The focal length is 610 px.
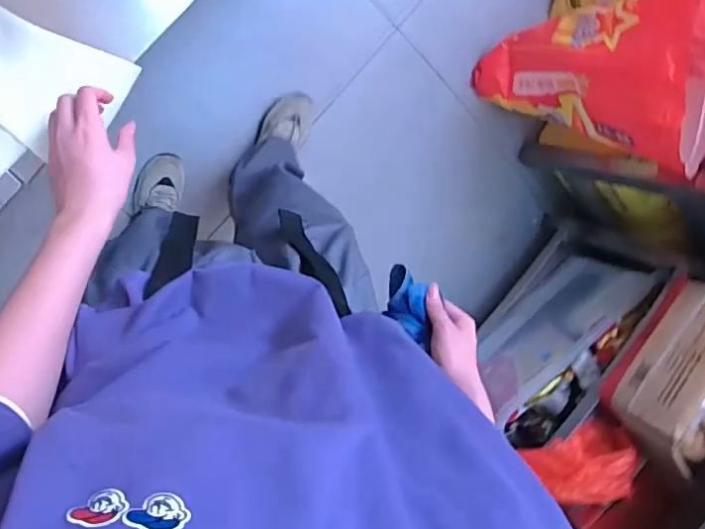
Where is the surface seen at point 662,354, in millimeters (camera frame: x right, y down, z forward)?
(651, 204, 1146)

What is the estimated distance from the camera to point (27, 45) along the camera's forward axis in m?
0.53

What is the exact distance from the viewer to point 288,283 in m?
0.44

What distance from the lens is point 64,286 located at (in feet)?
1.48

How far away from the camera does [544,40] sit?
4.403 ft

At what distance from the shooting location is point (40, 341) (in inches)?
16.19

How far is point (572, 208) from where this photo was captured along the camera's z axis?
1.70 m

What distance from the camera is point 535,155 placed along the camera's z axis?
1677 mm

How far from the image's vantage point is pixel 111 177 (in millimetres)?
509

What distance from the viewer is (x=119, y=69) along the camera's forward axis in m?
0.56
